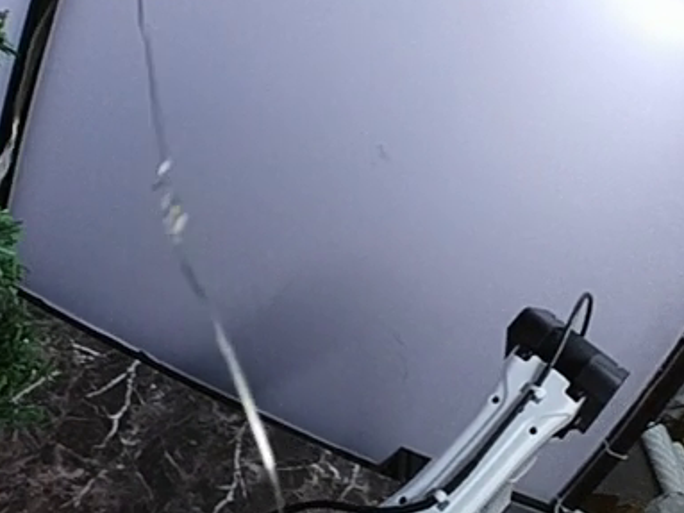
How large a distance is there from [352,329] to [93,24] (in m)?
0.551

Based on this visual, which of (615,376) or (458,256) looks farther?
(458,256)

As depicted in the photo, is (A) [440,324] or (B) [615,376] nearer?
(B) [615,376]

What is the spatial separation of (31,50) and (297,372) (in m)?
0.599

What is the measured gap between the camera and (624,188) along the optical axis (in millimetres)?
728

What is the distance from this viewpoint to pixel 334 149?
761 millimetres

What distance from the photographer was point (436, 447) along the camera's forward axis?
90.4 centimetres

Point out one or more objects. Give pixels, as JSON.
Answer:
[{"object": "wire string", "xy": [181, 222]}]

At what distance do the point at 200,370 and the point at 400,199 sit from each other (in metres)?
0.402

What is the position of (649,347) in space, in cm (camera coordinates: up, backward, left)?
(-12.8, -79.7, -44.0)

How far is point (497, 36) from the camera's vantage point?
685 mm

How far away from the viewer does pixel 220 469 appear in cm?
71.2

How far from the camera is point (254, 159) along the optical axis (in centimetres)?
78.0

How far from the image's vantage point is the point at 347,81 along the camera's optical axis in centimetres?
72.8

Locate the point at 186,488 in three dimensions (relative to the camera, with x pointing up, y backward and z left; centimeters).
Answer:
(-27.1, -66.0, 17.5)

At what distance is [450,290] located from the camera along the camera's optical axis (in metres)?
0.807

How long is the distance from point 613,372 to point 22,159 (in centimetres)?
82.2
